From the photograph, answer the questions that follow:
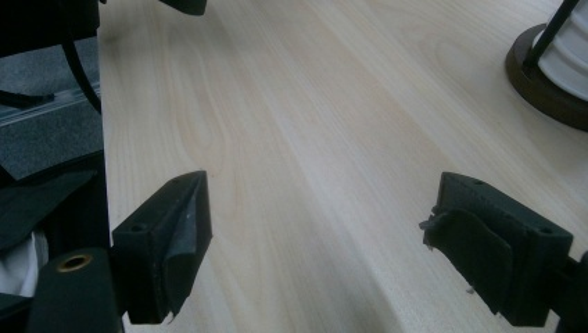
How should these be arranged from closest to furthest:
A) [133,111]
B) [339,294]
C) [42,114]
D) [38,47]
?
[339,294], [133,111], [42,114], [38,47]

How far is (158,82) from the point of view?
0.228 meters

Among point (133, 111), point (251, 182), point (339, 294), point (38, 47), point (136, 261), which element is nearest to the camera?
point (136, 261)

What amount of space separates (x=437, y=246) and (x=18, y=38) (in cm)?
158.5

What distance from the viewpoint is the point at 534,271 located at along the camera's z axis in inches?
2.52

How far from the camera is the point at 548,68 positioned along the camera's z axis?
0.187m

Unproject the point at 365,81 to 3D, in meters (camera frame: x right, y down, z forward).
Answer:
(0.052, -0.062, 0.218)

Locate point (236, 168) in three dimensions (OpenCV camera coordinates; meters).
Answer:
(-0.034, 0.001, 0.179)

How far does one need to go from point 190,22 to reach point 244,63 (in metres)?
0.084

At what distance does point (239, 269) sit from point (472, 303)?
0.106 metres

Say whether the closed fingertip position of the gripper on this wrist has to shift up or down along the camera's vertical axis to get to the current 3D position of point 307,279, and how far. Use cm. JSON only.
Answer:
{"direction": "down", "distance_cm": 4.6}

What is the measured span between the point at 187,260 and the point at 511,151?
0.187 m

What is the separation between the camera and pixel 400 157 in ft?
0.585

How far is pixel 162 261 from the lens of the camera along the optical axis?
0.220 ft

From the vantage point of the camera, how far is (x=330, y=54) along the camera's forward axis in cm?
23.7

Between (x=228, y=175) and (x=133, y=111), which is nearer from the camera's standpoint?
(x=228, y=175)

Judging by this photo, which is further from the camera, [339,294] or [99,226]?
[99,226]

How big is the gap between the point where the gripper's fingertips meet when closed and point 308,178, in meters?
0.061

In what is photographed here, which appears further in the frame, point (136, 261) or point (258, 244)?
point (258, 244)

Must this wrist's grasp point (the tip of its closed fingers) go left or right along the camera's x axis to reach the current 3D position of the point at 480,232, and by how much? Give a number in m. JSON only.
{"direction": "right", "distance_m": 0.038}

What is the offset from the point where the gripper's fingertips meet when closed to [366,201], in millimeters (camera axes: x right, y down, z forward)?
(31, 13, 50)

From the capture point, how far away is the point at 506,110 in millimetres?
195

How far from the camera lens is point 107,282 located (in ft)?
0.183

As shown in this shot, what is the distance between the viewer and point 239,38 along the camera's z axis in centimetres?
25.7

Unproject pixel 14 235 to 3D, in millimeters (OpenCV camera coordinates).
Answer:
(-228, 56, 245)

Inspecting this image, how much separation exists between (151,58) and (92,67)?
117.6 centimetres
